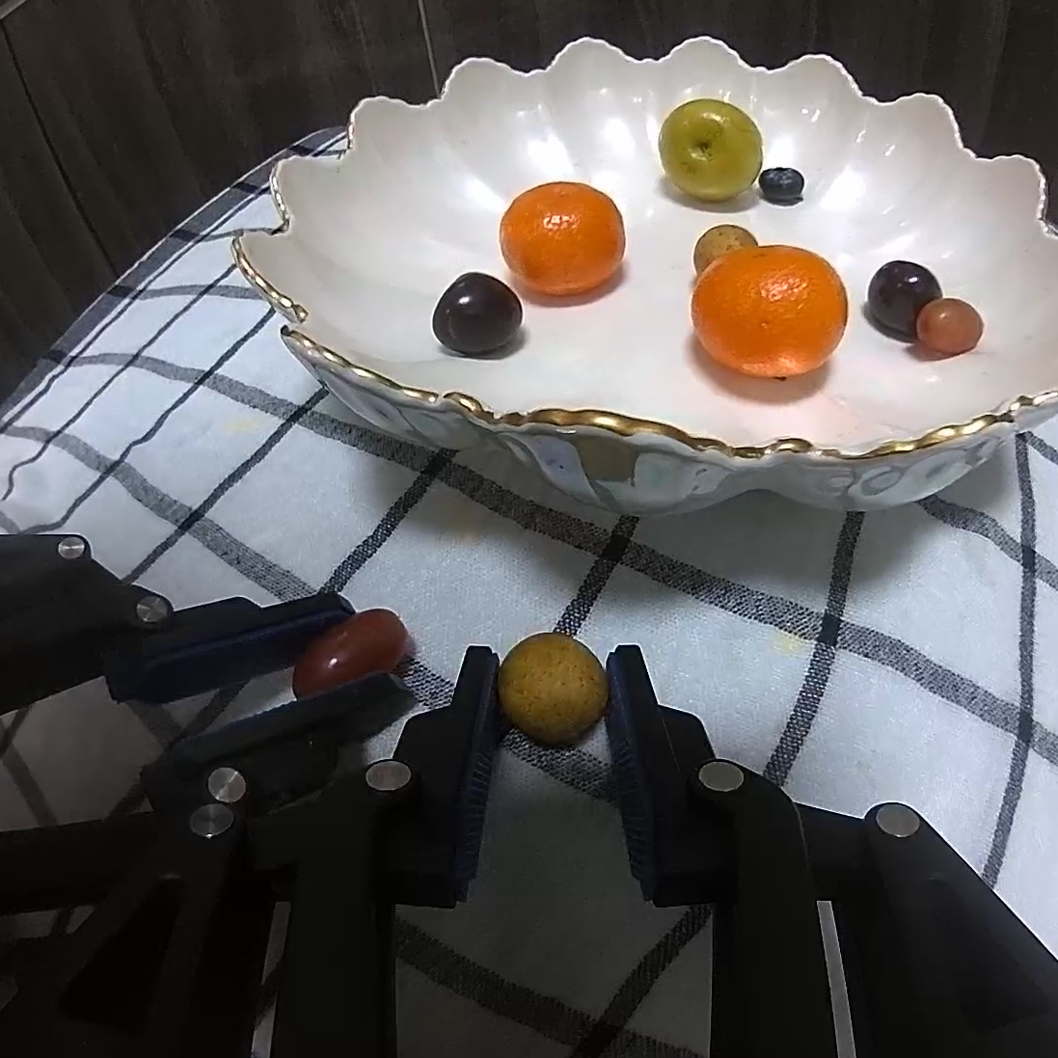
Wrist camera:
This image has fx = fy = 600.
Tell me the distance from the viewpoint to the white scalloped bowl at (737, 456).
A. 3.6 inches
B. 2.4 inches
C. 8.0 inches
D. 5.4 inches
A
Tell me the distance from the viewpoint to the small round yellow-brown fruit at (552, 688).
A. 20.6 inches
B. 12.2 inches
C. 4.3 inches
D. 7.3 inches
C
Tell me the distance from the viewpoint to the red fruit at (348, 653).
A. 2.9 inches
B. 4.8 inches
B
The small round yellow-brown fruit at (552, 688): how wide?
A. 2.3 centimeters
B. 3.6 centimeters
A
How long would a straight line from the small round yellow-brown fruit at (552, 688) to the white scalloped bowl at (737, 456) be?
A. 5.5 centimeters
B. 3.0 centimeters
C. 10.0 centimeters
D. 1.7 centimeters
A
